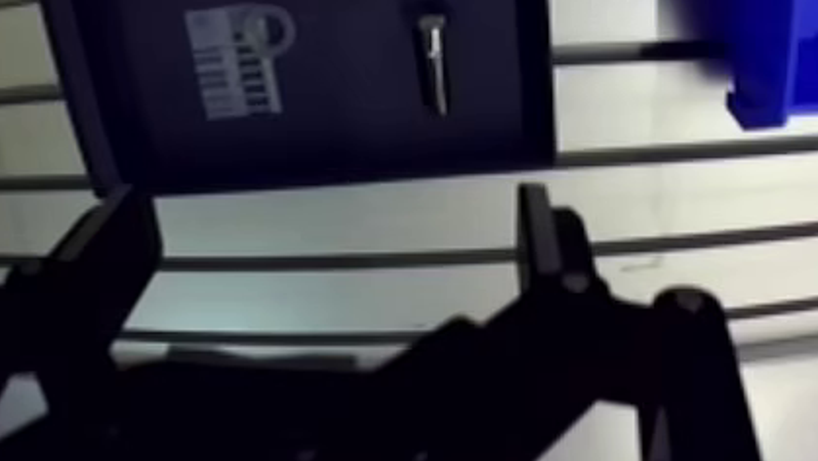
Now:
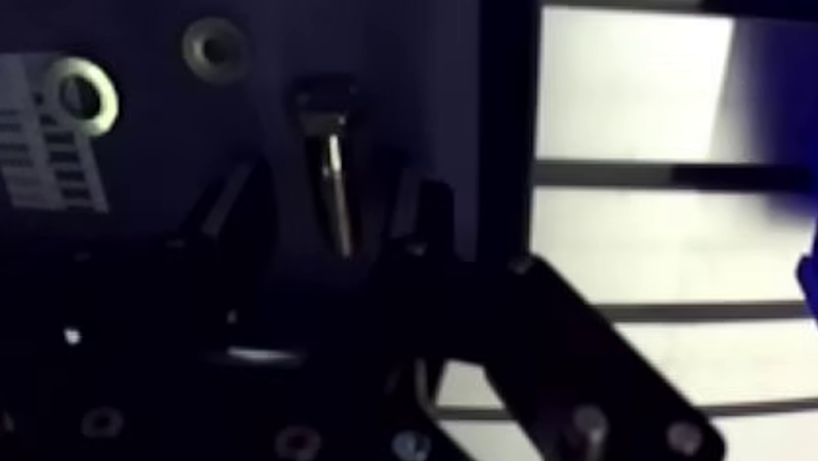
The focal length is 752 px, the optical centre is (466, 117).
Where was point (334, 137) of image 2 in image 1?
[436, 30]
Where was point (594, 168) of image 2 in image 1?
[588, 53]
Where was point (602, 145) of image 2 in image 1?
[590, 33]
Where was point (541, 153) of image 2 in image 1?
[555, 42]
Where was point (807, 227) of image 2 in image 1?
[728, 79]
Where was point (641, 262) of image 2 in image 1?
[627, 114]
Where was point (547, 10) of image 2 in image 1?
out of view
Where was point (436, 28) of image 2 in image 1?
out of view
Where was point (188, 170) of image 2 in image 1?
[338, 73]
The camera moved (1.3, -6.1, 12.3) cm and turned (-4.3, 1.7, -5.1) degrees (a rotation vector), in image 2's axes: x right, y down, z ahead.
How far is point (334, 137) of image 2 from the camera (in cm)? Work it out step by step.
In image 1: (436, 30)
Lens distortion: small
Without the rotation = (436, 30) rotated by (4.3, -1.7, 5.1) degrees = (424, -31)
Parallax in y = -31 - 137 = -168 px
Pixels from centre = -31 - 117 = -148 px
Depth = (focal length × move down - pixels from centre × move ahead) / parallax = (752 × (-6.1) - (-148) × 12.3) / (-168) = (-4587.2 - (-1820.4)) / (-168) = -2766.8 / (-168) = 16.5 cm
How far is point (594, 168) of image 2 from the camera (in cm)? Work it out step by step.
In image 1: (588, 53)
Lens distortion: small
Without the rotation = (588, 53) rotated by (4.3, -1.7, 5.1) degrees = (574, 6)
Parallax in y = 6 - 168 = -162 px
Pixels from centre = 6 - 117 = -111 px
Depth = (focal length × move down - pixels from centre × move ahead) / parallax = (752 × (-6.1) - (-111) × 12.3) / (-162) = (-4587.2 - (-1365.3)) / (-162) = -3221.9 / (-162) = 19.9 cm
